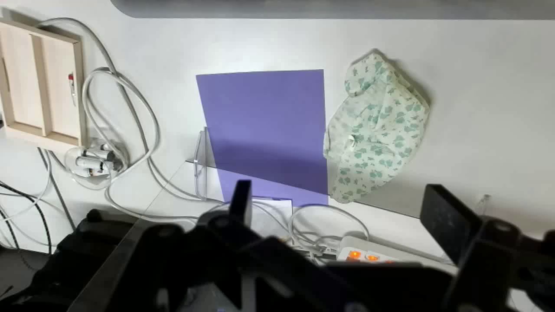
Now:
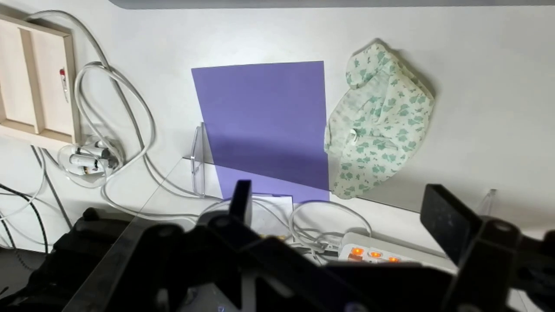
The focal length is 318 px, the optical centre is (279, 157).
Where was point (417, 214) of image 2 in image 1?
[413, 218]
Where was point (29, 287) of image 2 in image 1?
[33, 286]
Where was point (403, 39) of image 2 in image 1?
[400, 50]
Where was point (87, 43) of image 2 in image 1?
[96, 49]
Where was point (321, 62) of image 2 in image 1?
[321, 71]
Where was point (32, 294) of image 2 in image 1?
[35, 293]
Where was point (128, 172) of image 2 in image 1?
[132, 175]
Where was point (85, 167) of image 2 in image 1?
[90, 169]
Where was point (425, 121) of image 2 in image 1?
[421, 129]
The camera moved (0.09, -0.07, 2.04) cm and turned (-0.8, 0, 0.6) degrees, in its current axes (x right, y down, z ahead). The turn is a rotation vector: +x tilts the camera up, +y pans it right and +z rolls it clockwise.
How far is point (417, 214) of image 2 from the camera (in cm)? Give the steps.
In image 1: (413, 218)
Lens distortion: small
Corrected for the turn = (413, 218) rotated by (0.8, 0, -0.6) degrees = (413, 212)
Disparity in x = 413 − 417 = -4 px, too small to triangulate
Estimated depth ≈ 70.0 cm
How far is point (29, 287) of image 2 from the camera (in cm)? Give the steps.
In image 1: (33, 286)
Lens distortion: small
Corrected for the turn = (33, 286) rotated by (0.8, 0, -0.6) degrees = (36, 283)
Disparity in x = 36 − 29 = 7 px, too small to triangulate
Estimated depth ≈ 78.3 cm
